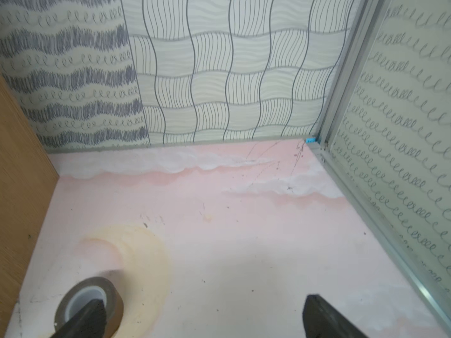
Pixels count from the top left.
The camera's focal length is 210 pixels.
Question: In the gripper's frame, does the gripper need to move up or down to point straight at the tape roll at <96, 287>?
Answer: The gripper should go down.

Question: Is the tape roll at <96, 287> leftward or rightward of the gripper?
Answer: From what I can see, left.

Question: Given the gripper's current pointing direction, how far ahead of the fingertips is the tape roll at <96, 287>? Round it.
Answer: That'd be 9 centimetres.

